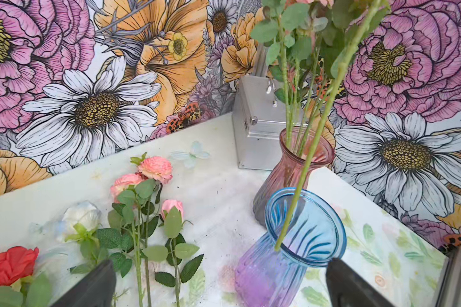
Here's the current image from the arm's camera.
> If pixel rows were numbered from the bottom of the photo upward, which of the pink vase located at [295, 164] or the red rose located at [6, 267] would sit on a higher-numbered row?
The pink vase.
> For an observer way out past the loose pink blooms located at [156, 169] and the blue vase located at [289, 253], facing the camera, which would be the background object, the loose pink blooms located at [156, 169] or the blue vase located at [289, 253]?
The blue vase.
> If sunlight bounced off a mirror at the loose pink blooms located at [156, 169] and landed on the pink vase located at [295, 164], which way in the frame would the reflected light travel, left or right?
Right.
> Suppose the lens is sharp at the distance of the pink vase located at [295, 164]. Is the blue vase located at [289, 253] blurry from being behind the focus or in front of the focus?
In front of the focus.
> Suppose the red rose located at [6, 267] is slid to the right in the camera's view while the gripper stays still. Relative to the gripper, is the red rose located at [6, 267] moving away from it or toward it?
Toward it.
> Suppose the picture is spun 180°: on which side of the blue vase located at [289, 253] does the red rose located at [6, 267] land, right or left?
Right.
